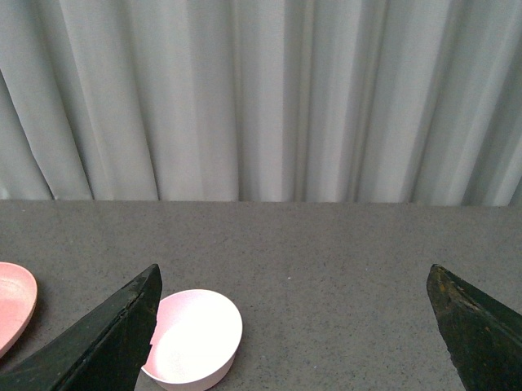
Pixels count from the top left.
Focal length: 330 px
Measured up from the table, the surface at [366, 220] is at 0.000 m.
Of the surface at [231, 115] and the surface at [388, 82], the surface at [231, 115] is lower.
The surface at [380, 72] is 0.257 m above the table.
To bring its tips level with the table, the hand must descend 0.292 m.
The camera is 0.363 m above the table.
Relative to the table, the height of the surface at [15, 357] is 0.000 m.
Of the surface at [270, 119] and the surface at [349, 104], the surface at [270, 119] is lower.
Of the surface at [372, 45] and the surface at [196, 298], the surface at [372, 45] is higher.
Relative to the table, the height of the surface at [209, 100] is 0.215 m.
